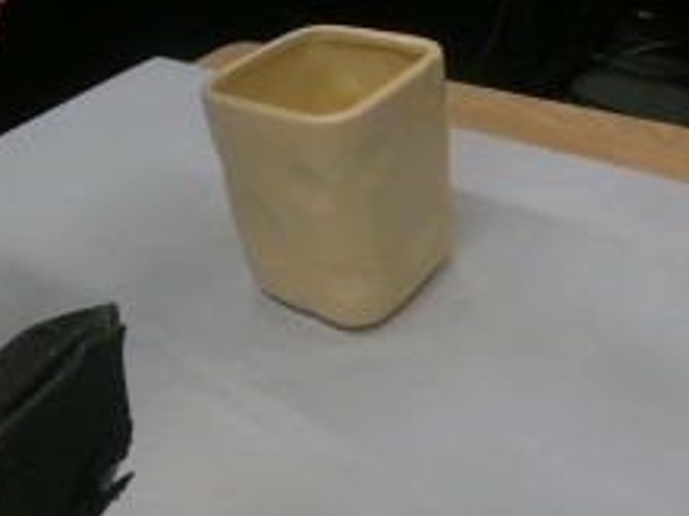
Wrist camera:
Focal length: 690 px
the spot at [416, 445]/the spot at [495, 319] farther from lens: spot at [495, 319]
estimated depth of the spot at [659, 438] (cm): 25.2
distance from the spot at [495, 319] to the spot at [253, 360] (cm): 11.3
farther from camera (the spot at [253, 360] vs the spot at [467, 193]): spot at [467, 193]
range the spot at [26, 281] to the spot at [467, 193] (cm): 25.8
